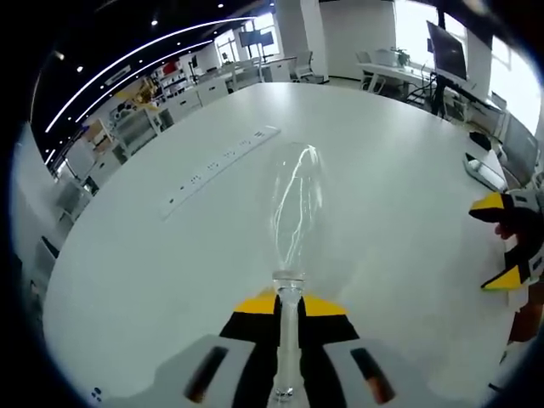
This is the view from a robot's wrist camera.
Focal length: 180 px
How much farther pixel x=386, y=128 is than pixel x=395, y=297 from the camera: 193 mm.
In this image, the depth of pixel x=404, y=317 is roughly 122 mm.
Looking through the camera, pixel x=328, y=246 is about 188 mm away.
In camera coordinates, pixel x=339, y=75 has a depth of 3692 mm.
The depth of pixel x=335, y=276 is 166 mm.
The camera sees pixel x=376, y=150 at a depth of 280 mm.
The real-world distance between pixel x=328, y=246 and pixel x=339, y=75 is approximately 5293 mm.
